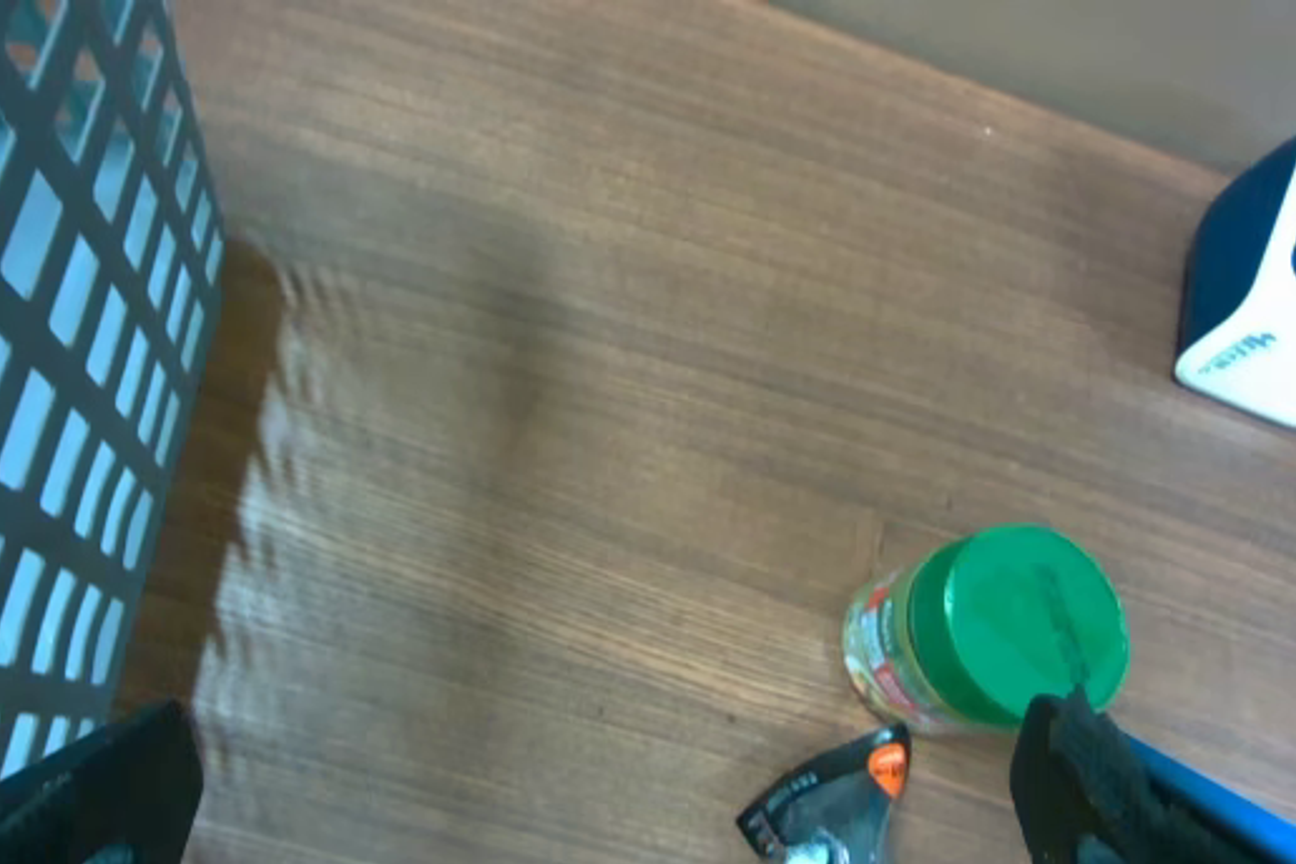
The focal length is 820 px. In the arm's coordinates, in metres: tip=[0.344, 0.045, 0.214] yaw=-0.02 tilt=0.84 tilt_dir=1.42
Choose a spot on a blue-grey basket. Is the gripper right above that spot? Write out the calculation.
Blue-grey basket: at (13, 224)
Spot straight below the gripper: (520, 766)
Offset right in the picture ≈ -0.117 m
Offset up in the picture ≈ 0.102 m
Picture right, in the arm's axes = (cos(yaw), sin(yaw)) = (cos(-0.02), sin(-0.02)) = (1.000, -0.020)
Picture up, in the arm's axes = (-sin(yaw), cos(yaw)) = (0.020, 1.000)
Move = offset right × picture right + offset up × picture up = -0.117 × (1.000, -0.020) + 0.102 × (0.020, 1.000) = (-0.115, 0.104) m
Goal = tip + move = (0.344, 0.045) + (-0.115, 0.104) = (0.229, 0.149) m
Distance to move = √((-0.115)² + 0.104²) = 0.155 m
Lined up (within 0.02 m)? 0.155 ≥ 0.02, so no
